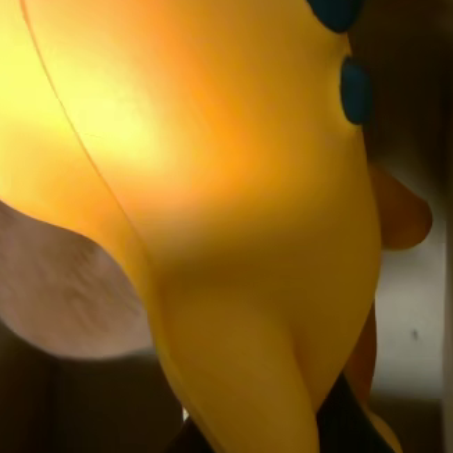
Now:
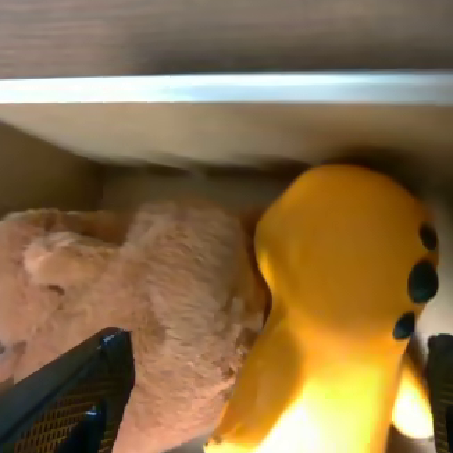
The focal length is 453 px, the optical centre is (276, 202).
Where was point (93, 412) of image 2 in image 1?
on the gripper
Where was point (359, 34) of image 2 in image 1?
out of view
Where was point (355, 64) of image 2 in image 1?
out of view
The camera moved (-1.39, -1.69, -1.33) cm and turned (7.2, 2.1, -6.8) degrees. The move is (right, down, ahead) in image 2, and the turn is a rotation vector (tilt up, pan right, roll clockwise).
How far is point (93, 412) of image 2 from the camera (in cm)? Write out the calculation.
Same point in image 1: it moves with the camera, so can't triangulate
Estimated depth ≈ 7.7 cm
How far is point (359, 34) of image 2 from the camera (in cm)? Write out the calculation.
Same point in image 1: out of view, so can't triangulate
Estimated depth ≈ 22.3 cm
